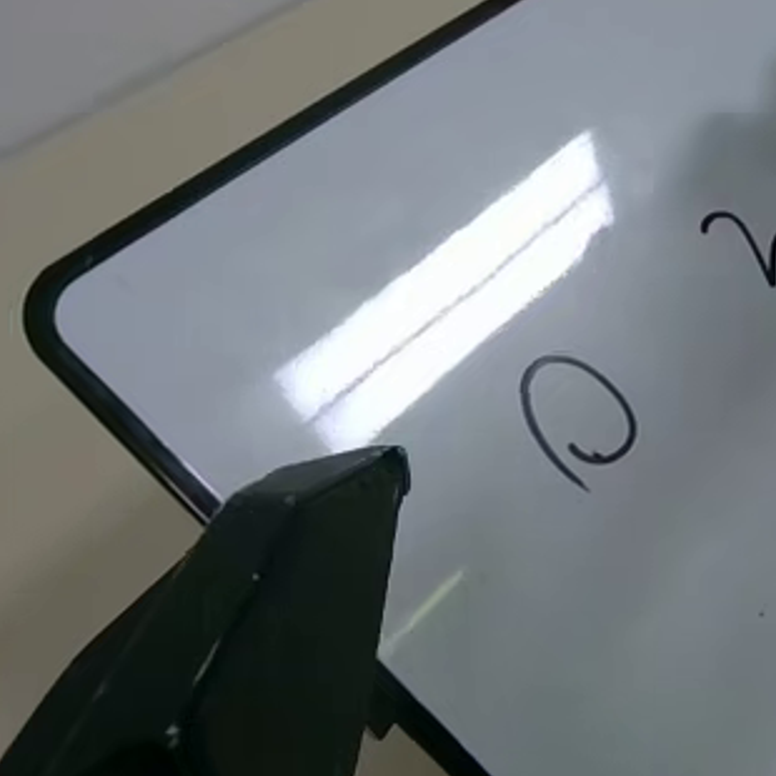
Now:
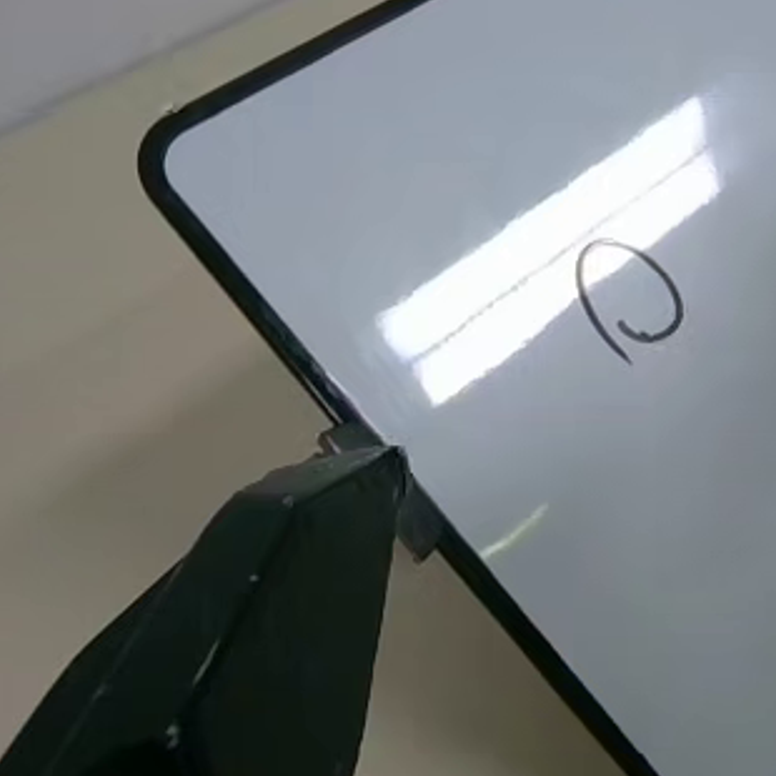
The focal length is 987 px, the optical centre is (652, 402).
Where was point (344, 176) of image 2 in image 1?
[258, 315]
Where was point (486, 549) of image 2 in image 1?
[451, 715]
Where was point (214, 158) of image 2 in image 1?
[108, 309]
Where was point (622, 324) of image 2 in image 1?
[572, 446]
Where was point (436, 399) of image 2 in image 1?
hidden
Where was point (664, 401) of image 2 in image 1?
[625, 525]
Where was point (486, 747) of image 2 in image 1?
out of view
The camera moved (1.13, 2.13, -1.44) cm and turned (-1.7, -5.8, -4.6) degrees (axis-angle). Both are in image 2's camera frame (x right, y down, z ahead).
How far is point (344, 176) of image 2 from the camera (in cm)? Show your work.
Match in image 1: (258, 315)
Lens distortion: small
With the camera's turn undone = (258, 315) rotated by (1.7, 5.8, 4.6) degrees = (378, 262)
Parallax in y = 262 - 176 = 86 px
Pixels from centre = 262 - 402 = -140 px
Depth = (focal length × move down - pixels from centre × move ahead) / parallax = (987 × 2.13 - (-140) × (-1.44)) / 86 = (2102.31 - 201.6) / 86 = 1900.71 / 86 = 22.1 cm
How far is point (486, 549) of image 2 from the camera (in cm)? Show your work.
Match in image 1: (451, 715)
Lens distortion: small
With the camera's turn undone = (451, 715) rotated by (1.7, 5.8, 4.6) degrees = (532, 666)
Parallax in y = 666 - 549 = 117 px
Pixels from centre = 666 - 402 = 264 px
Depth = (focal length × move down - pixels from centre × move ahead) / parallax = (987 × 2.13 - 264 × (-1.44)) / 117 = (2102.31 - (-380.16)) / 117 = 2482.47 / 117 = 21.2 cm
